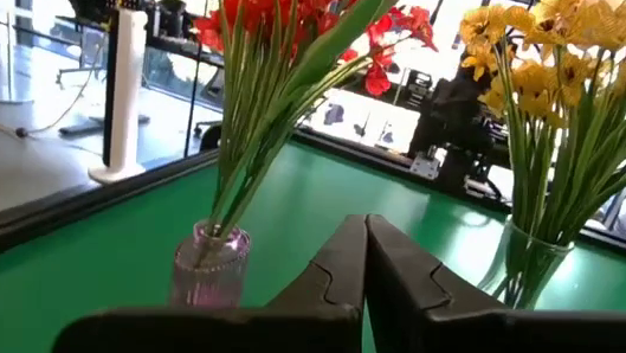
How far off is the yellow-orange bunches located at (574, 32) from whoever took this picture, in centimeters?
Estimated at 23.1 centimeters.
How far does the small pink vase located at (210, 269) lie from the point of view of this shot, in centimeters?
The small pink vase located at (210, 269) sits about 27.9 centimeters away.
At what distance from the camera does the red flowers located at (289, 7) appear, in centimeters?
28.0 centimeters.
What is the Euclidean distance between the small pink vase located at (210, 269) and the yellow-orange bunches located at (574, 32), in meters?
It comes to 0.290 meters.
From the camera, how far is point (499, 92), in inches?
Roughly 11.4 inches.
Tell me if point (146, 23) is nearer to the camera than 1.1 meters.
no
